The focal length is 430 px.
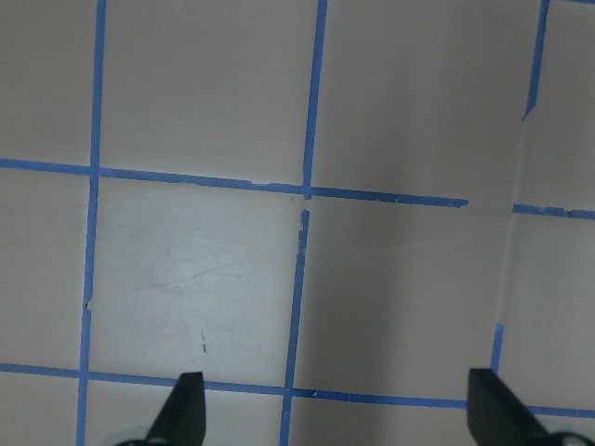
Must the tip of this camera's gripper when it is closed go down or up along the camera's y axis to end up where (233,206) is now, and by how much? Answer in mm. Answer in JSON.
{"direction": "up", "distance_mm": 78}

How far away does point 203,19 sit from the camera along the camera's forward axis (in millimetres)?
468

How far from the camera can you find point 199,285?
49.6 centimetres

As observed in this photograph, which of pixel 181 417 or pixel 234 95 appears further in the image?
pixel 234 95

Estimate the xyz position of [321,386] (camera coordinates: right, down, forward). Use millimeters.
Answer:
(25, 191, 510)

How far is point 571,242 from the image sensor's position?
49.7cm

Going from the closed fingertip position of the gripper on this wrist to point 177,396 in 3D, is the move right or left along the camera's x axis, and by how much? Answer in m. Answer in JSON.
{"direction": "left", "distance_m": 0.049}

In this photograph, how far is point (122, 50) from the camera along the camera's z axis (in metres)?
0.47

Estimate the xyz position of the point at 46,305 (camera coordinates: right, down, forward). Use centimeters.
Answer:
(-29.3, 9.3, 49.7)

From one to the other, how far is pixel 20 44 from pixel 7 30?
0.79 inches

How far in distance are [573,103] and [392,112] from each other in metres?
0.20

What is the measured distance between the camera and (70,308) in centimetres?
49.7

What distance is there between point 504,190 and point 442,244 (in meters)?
0.09

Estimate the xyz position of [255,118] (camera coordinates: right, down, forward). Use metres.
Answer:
(-0.050, -0.118, 0.479)

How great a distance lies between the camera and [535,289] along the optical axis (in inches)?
19.75

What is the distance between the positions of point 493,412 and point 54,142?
505 millimetres

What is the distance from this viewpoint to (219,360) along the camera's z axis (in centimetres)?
50.5

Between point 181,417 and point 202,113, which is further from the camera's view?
point 202,113

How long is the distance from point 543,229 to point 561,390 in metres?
0.20

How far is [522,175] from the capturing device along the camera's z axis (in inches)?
19.23

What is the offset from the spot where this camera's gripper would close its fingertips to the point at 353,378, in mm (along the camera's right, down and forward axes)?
(51, 124, 349)

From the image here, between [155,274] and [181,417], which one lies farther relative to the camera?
[155,274]

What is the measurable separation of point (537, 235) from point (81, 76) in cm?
54.3

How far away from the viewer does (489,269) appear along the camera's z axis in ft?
1.64

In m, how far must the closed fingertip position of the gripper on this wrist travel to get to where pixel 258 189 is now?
0.35
